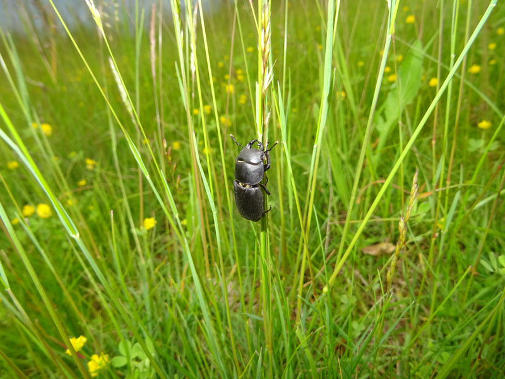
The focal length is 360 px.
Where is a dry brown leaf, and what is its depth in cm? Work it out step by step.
Position in the image: (379, 249)
Edges: (362, 251), (394, 247)
Size in the image = sqrt((394 - 362)^2 + (251 - 247)^2) = 32 px
Real size ≈ 2.8 cm
Depth = focal length * real size / size in the image = 360 * 2.8 / 32 = 31.5 cm
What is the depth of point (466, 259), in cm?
28.4
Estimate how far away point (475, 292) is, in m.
0.272
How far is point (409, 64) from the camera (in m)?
0.366
